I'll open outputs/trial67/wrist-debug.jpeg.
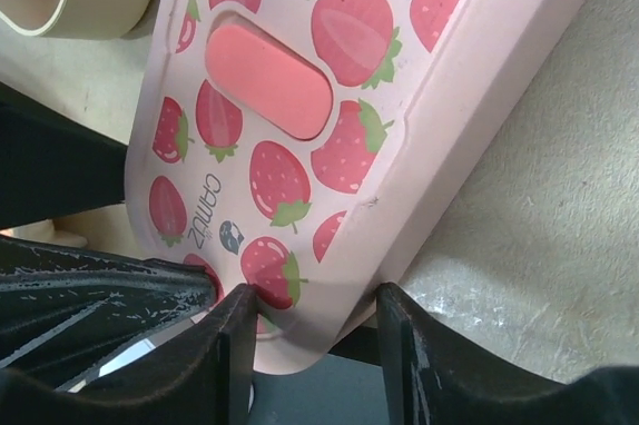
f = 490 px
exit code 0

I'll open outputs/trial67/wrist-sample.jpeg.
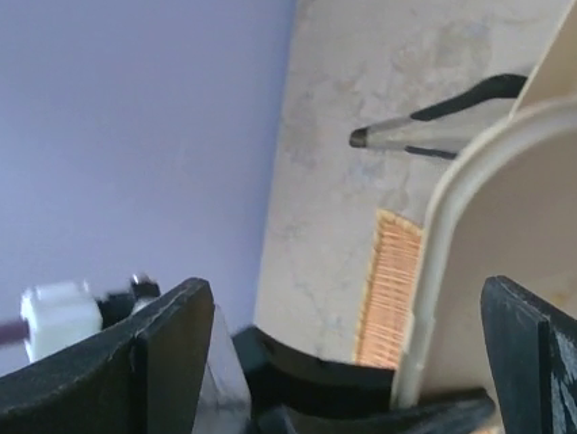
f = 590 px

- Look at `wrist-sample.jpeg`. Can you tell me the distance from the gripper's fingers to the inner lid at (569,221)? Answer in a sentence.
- Distance is 3.8in.
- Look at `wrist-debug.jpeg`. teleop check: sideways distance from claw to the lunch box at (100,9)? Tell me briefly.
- Should be 3.6in left.
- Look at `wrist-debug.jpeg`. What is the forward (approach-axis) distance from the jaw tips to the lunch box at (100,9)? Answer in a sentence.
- I'd say 4.6in.
